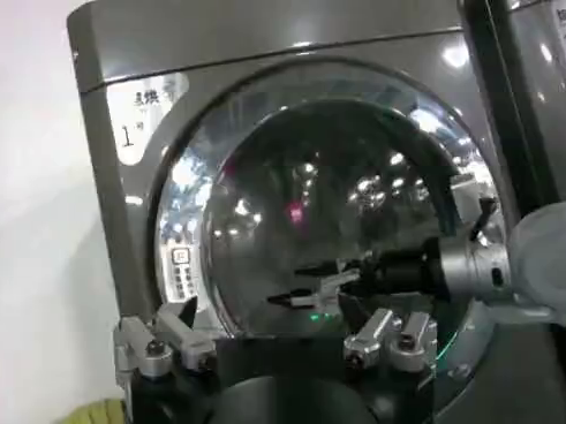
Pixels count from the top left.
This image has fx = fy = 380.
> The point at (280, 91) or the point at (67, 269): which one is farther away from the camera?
The point at (67, 269).
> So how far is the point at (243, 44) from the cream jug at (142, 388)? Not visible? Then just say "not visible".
not visible
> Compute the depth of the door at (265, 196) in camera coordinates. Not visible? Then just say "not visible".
About 56.7 cm.
